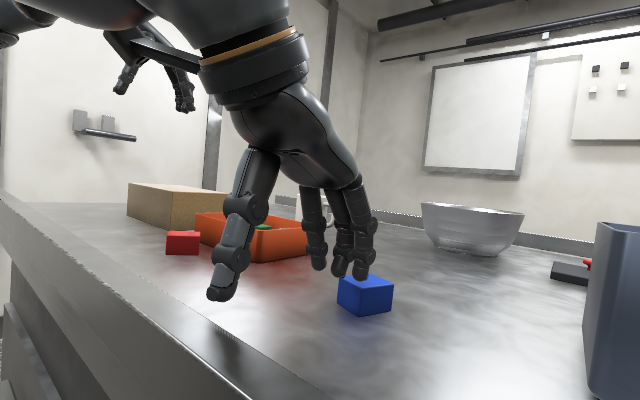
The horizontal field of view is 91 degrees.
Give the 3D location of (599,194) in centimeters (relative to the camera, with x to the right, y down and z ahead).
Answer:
(245.7, -4.8, 275.1)

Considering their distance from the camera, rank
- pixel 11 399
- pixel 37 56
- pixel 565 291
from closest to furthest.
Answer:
pixel 565 291 → pixel 11 399 → pixel 37 56

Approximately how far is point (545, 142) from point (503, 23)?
1323 mm

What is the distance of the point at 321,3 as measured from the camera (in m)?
3.457

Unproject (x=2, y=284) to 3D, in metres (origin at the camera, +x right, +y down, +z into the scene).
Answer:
(-1.681, 0.447, 1.657)

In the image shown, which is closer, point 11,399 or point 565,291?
point 565,291

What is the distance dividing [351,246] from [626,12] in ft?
12.260

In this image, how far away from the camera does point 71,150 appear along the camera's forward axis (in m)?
1.819

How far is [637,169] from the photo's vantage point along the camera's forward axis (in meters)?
2.606

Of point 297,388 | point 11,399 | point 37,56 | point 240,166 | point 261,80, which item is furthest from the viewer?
point 37,56

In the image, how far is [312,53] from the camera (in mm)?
3291

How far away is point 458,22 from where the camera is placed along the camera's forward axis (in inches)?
138.36

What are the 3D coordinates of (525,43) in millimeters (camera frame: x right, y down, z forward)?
(2045, -1557, 3114)

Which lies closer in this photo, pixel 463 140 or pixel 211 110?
pixel 211 110

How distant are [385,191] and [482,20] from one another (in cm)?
213.9

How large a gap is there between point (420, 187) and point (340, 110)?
1376 mm

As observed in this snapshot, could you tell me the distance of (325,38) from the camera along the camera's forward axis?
11.232ft

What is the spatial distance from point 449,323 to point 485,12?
4.052 m

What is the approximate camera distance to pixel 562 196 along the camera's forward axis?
291.1cm

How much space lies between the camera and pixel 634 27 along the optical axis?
2632mm

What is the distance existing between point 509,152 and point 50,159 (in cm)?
364.9

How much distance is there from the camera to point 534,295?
1.418 feet

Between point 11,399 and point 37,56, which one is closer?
point 11,399
